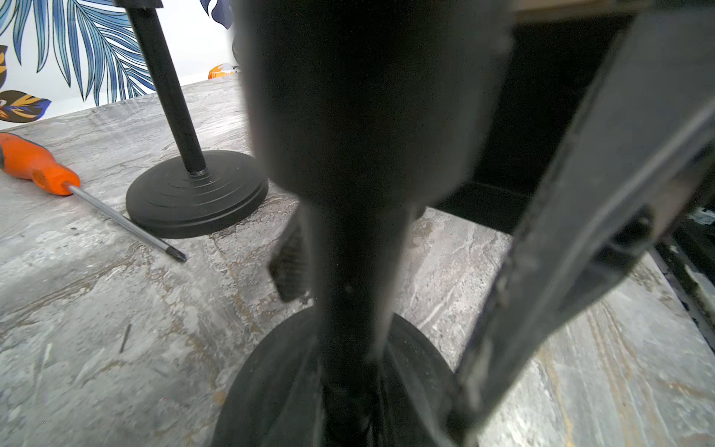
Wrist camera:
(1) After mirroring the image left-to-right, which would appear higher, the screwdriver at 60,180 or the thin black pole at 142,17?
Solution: The thin black pole.
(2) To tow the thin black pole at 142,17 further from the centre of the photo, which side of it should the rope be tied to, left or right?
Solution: Left.
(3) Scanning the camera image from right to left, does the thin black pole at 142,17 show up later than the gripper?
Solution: Yes.
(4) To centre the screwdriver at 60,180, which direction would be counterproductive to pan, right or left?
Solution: Right.
